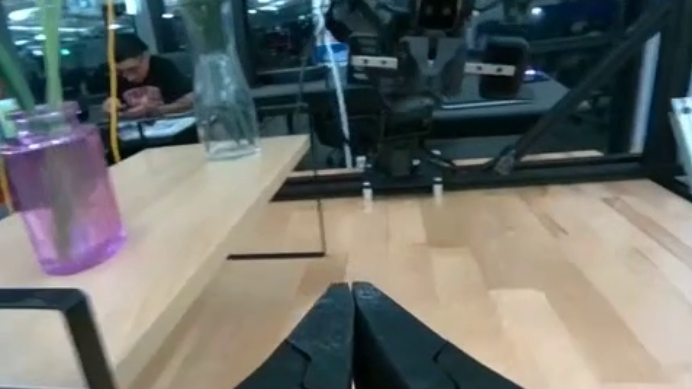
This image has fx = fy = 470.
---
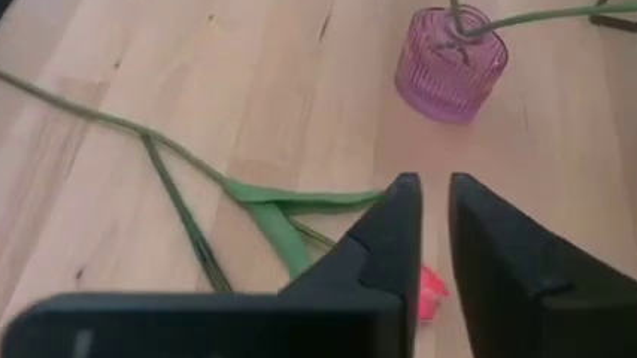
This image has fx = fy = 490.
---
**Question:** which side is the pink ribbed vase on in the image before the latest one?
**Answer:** left

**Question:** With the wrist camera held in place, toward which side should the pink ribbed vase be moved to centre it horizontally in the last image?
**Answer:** left

